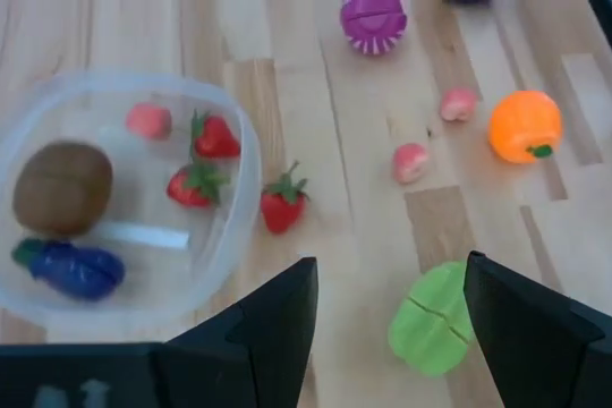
<question>The red strawberry near (196, 181) and the green fruit near (431, 329): which one is closer to the gripper's fingertips?</question>
<answer>green fruit</answer>
<question>The gripper won't move. Which way, right or left in this image, does the purple eggplant have to travel to get in line with it?</question>
<answer>right</answer>
<question>If the red strawberry near (196, 181) is your reference, is the purple eggplant up or down in this image?</question>
<answer>down</answer>
